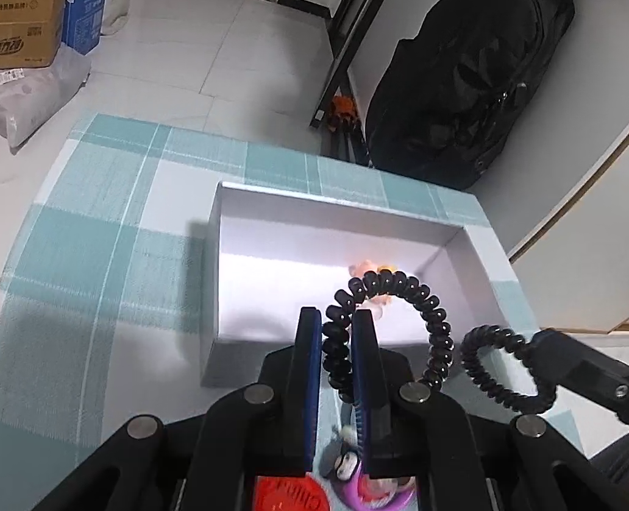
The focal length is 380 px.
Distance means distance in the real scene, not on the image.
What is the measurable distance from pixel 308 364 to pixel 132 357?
0.452 feet

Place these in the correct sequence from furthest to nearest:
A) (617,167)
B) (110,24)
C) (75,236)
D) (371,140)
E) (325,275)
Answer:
(110,24) → (371,140) → (617,167) → (325,275) → (75,236)

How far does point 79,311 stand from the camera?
7.18 inches

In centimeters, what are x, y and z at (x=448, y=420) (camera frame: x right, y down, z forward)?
(2.7, 3.4, 6.8)

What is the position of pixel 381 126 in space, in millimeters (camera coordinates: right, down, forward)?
(116, -223, 619)

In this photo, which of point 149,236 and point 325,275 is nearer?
point 149,236

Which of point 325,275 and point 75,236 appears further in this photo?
point 325,275

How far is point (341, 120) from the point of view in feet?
3.66

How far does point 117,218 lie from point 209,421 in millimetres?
203

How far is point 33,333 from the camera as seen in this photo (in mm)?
161

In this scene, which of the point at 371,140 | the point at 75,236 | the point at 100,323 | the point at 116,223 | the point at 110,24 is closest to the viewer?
the point at 100,323

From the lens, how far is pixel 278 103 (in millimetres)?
1203

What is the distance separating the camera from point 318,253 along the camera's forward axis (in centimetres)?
26.0

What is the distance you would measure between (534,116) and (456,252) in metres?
0.38

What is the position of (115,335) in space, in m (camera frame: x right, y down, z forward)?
(-0.111, 0.046, 0.185)

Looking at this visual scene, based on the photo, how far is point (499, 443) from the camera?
6.5 cm

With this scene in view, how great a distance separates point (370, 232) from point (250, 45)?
1.51 m

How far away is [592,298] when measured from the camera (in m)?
0.69

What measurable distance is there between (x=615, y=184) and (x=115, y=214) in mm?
597

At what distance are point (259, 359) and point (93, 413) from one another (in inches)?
3.69

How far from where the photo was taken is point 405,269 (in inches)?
11.57

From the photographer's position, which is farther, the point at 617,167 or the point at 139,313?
the point at 617,167

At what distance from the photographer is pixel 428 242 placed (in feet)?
0.89
